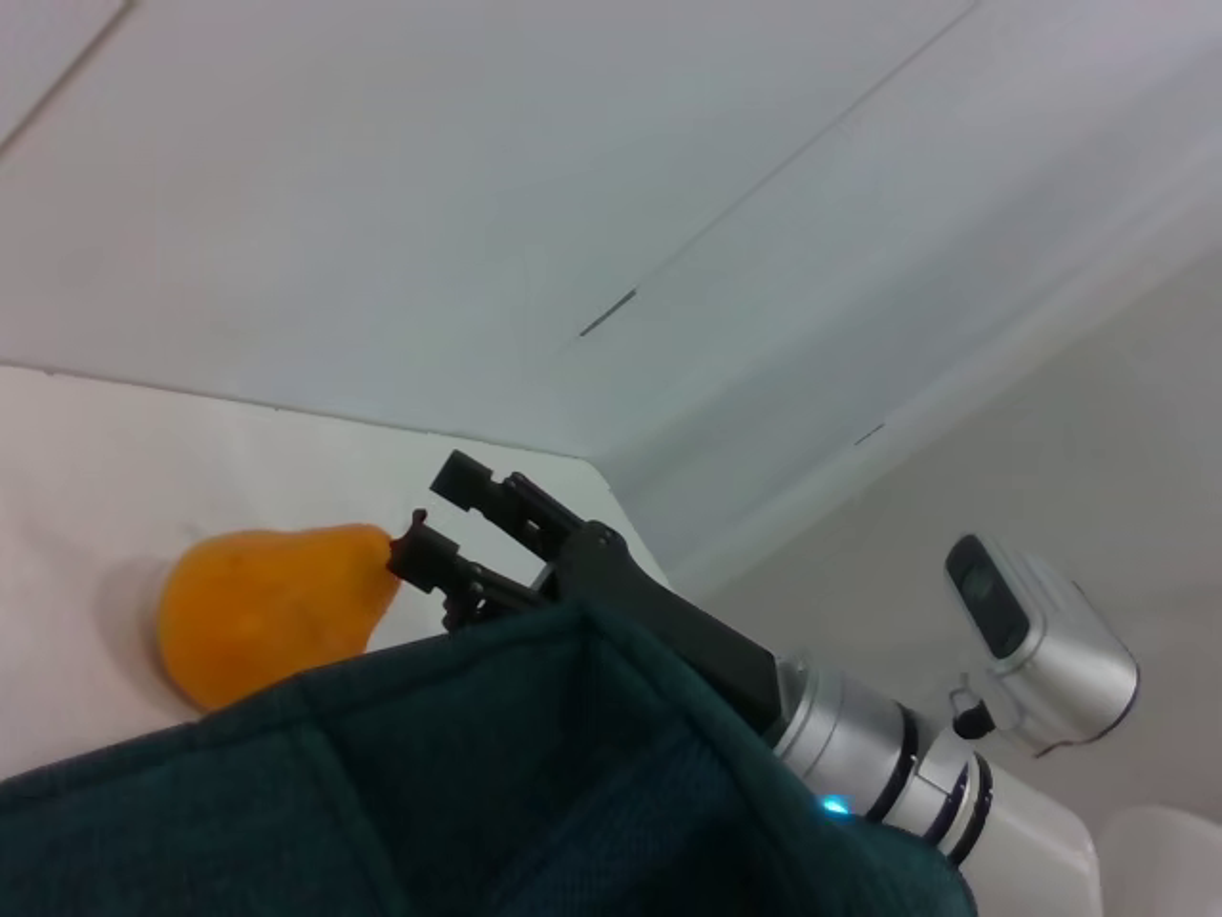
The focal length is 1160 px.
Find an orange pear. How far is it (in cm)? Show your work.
Position in the image: (268, 606)
Opposite edges: (157, 645), (390, 555)
Apparent span = √((390 − 157)² + (645 − 555)²) = 250 px
Actual span ≈ 8.3 cm
Depth = focal length × actual span / apparent span = 1160 × 8.3 / 250 = 38.5 cm
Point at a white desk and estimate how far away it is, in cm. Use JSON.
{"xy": [115, 459], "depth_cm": 45.3}
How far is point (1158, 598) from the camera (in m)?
1.47
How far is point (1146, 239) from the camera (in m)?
1.21
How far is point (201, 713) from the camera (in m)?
0.41
